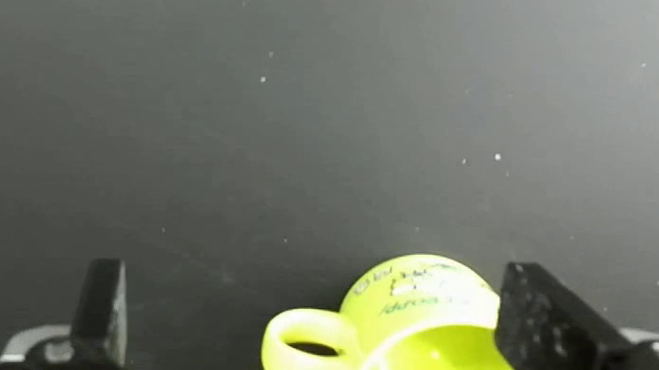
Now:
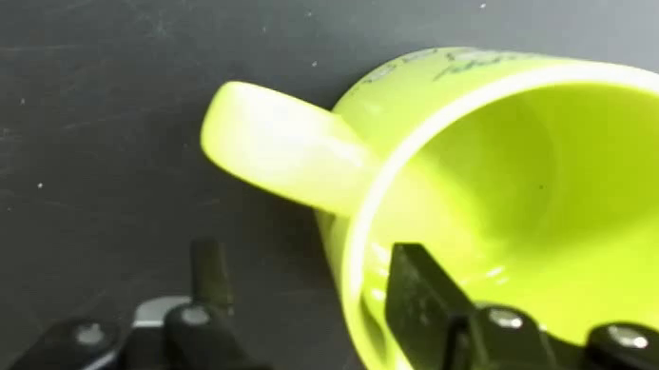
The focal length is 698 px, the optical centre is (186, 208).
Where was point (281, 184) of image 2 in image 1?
out of view
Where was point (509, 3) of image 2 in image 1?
[432, 224]
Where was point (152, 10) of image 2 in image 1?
[218, 268]
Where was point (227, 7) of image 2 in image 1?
[262, 258]
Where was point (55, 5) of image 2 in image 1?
[160, 276]
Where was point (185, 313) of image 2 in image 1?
on the gripper
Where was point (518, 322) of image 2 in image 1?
on the gripper
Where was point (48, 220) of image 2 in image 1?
out of view
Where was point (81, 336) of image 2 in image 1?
on the gripper
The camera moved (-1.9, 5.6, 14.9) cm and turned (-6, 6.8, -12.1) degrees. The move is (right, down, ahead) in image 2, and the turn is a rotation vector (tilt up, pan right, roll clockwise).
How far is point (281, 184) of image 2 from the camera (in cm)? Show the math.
Same point in image 1: out of view, so can't triangulate
Depth by eye ≈ 15.6 cm
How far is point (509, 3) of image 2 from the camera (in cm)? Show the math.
Same point in image 1: (432, 224)
Lens distortion: small
Without the rotation = (432, 224) rotated by (6, -6.8, 12.1) degrees = (342, 193)
Shift in y = 193 − 3 = 190 px
Pixels from centre = 193 − 208 = -15 px
Depth = (focal length × move down − pixels from centre × move ahead) / shift = (698 × 5.6 − (-15) × 14.9) / 190 = (3908.8 − (-223.5)) / 190 = 4132.3 / 190 = 21.7 cm
